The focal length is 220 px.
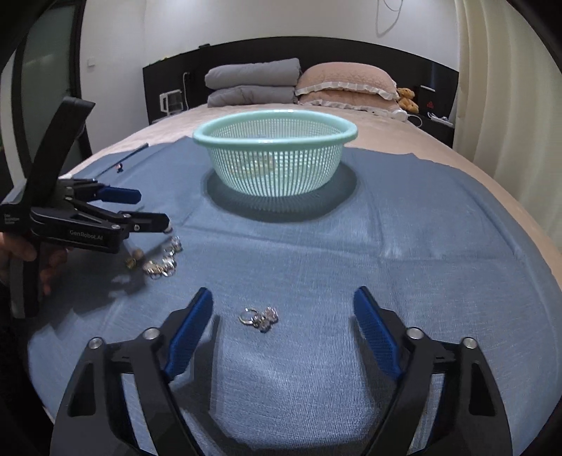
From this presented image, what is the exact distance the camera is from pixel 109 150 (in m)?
0.556

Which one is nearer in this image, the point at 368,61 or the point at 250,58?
the point at 368,61

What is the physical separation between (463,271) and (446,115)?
1702 mm

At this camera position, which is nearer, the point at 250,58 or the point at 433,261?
the point at 433,261

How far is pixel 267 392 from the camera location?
0.091 m

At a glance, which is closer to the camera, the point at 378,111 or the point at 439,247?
the point at 439,247

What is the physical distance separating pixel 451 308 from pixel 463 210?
0.596 feet

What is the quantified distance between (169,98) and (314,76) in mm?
1137

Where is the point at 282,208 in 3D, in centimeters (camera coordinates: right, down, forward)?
(0.2, -2.6, 22.2)

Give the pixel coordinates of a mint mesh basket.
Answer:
[274,135]

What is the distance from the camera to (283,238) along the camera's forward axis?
187 millimetres

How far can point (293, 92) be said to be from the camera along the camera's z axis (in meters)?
1.101

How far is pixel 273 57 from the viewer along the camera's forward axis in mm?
1185

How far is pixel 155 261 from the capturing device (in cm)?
16.5

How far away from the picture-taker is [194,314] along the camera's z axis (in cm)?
8.5

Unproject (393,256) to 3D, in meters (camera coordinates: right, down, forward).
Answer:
(0.097, 0.020, 0.166)

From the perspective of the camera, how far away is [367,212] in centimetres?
21.6

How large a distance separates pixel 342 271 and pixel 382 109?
48.76 inches
